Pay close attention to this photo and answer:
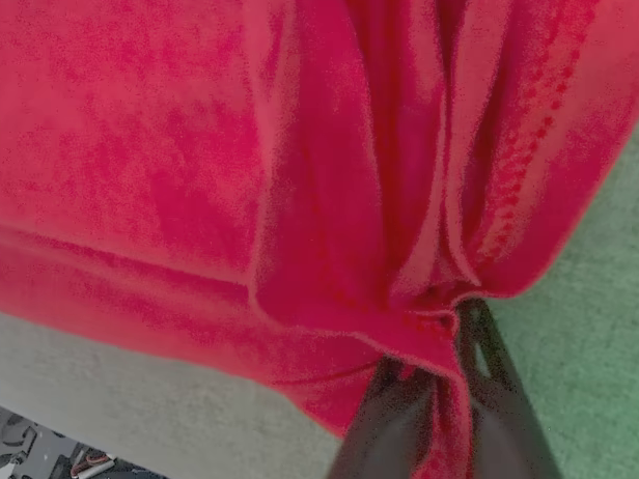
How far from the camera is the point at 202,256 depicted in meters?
0.10

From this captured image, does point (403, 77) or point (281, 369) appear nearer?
point (403, 77)

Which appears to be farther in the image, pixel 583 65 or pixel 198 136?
pixel 198 136

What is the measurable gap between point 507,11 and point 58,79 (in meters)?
0.08

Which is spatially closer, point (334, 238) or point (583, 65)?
point (583, 65)

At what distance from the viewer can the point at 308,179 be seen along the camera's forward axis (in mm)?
80

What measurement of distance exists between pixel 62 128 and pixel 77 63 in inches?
0.54

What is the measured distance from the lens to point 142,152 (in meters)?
0.10

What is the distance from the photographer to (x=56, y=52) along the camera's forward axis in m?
0.10

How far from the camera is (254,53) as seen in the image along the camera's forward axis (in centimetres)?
7.7

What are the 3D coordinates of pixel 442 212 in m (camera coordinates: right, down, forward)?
(0.018, -0.004, 0.073)

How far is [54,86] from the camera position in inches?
4.10

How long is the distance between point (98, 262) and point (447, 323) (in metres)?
0.08

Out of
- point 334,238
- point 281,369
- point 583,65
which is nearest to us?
point 583,65

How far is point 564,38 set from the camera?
0.194 ft

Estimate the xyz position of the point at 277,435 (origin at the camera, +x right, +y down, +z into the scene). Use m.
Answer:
(-0.009, 0.047, 0.128)

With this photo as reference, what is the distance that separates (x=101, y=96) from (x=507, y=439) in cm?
8.8

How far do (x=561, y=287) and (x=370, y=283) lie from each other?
1.25 inches

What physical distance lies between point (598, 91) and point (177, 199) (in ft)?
0.24

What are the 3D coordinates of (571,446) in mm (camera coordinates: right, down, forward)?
(47, 39, 90)

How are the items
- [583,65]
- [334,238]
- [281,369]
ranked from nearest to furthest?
[583,65] → [334,238] → [281,369]

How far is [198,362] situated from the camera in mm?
118

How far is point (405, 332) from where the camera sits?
78mm
